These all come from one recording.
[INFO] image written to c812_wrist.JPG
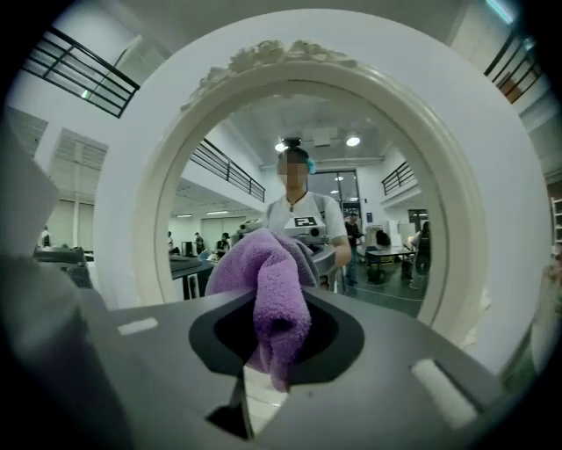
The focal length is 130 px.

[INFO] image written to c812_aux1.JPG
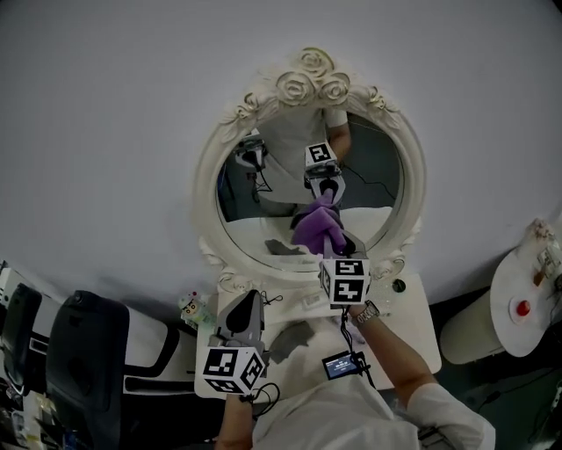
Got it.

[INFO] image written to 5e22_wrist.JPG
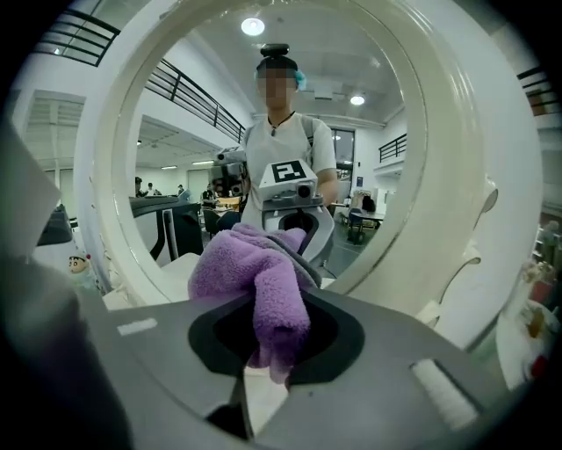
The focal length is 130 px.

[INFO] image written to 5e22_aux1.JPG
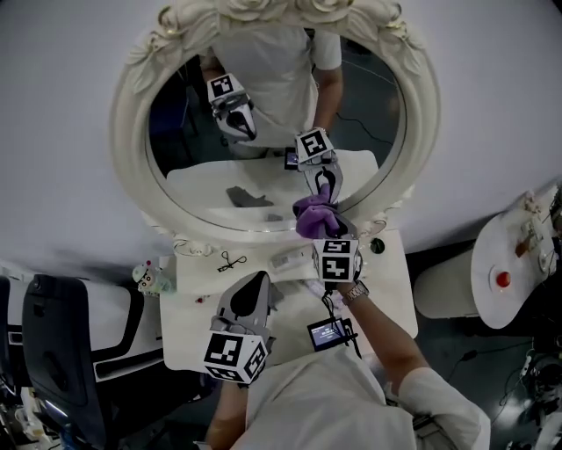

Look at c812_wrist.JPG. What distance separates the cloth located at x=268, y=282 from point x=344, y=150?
21.9 feet
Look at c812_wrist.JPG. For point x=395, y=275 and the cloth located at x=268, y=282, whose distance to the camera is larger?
point x=395, y=275
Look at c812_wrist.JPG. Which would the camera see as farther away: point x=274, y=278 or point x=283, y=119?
point x=283, y=119
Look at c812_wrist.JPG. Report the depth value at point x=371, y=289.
8.2 feet
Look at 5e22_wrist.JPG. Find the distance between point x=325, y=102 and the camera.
12.8 feet
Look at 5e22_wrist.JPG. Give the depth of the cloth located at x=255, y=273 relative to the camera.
0.3 feet
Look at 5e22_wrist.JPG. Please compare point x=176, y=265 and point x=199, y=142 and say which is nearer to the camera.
point x=176, y=265
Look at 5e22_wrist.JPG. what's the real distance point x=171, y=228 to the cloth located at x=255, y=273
3.0 feet
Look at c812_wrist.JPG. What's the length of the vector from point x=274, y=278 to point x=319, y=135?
19.4 feet
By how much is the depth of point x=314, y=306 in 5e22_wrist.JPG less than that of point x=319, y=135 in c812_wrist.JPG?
15.0 feet
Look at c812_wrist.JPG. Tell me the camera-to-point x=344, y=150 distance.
17.0 feet
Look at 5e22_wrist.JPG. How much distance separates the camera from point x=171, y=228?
2.3 feet
